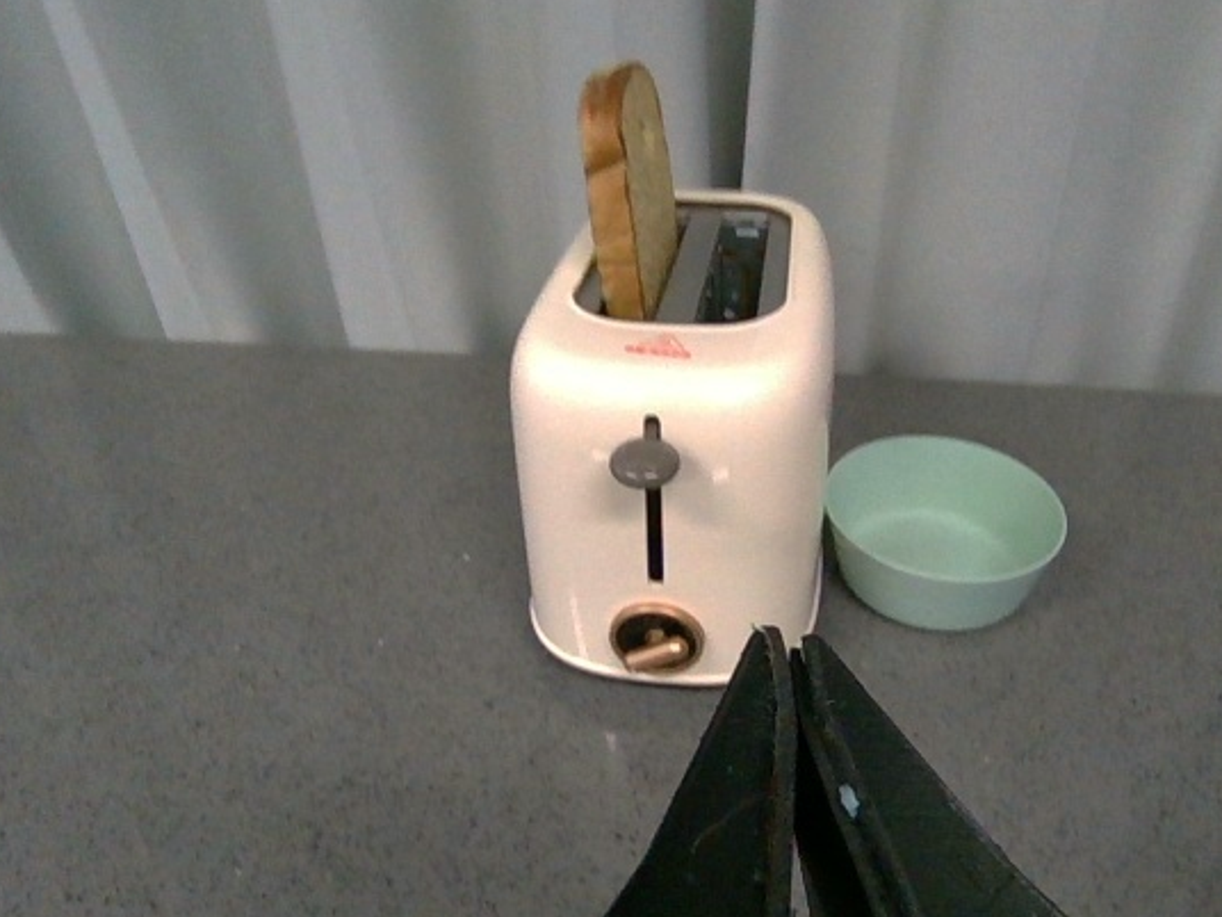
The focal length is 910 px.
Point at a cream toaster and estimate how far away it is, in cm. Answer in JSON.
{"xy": [666, 432], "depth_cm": 32.0}
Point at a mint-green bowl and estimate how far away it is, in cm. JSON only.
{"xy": [944, 528], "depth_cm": 50.6}
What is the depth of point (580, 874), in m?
0.334
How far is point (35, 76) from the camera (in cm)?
60.4
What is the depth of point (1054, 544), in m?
0.430
